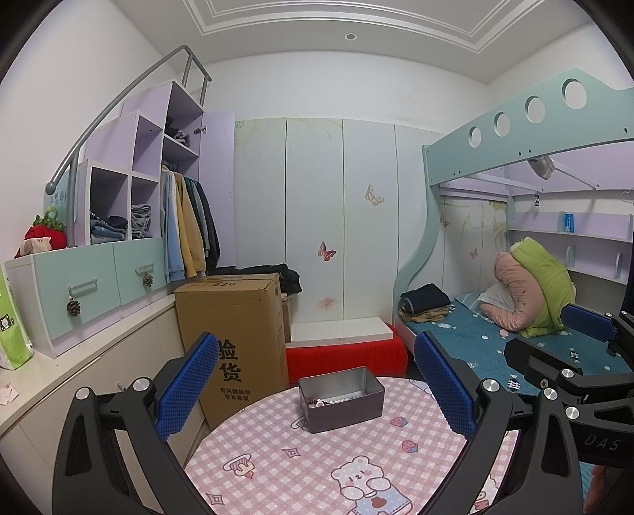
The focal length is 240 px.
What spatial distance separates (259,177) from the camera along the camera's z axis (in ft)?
5.203

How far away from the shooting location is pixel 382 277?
1.745m

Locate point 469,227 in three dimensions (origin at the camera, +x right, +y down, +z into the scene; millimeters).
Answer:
(1233, -308, 1713)

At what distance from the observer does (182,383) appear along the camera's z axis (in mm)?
76

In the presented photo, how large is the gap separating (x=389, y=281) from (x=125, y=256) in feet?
5.374

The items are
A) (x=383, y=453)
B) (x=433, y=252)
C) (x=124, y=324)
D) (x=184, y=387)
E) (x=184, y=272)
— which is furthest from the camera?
(x=433, y=252)

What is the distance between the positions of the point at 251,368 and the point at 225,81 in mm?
2034

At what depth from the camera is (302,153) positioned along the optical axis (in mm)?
1583

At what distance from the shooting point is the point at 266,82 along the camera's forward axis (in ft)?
4.848

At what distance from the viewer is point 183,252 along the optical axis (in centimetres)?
107.9

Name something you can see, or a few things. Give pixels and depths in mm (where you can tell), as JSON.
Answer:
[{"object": "tall cardboard box", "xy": [234, 337], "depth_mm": 973}, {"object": "bunk bed", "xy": [495, 341], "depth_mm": 1086}, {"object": "pink checked cloth", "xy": [301, 468], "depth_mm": 284}, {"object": "grey metal box", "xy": [342, 398]}]

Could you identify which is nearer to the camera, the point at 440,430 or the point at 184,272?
the point at 440,430

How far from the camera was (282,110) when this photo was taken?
152.8 centimetres

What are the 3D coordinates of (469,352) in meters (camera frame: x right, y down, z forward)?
(0.778, 0.448, 1.031)

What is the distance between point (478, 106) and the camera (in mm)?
1599

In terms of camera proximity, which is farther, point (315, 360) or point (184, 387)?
point (315, 360)

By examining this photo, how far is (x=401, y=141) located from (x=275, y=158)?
0.945m

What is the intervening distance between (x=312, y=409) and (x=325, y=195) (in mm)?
1472
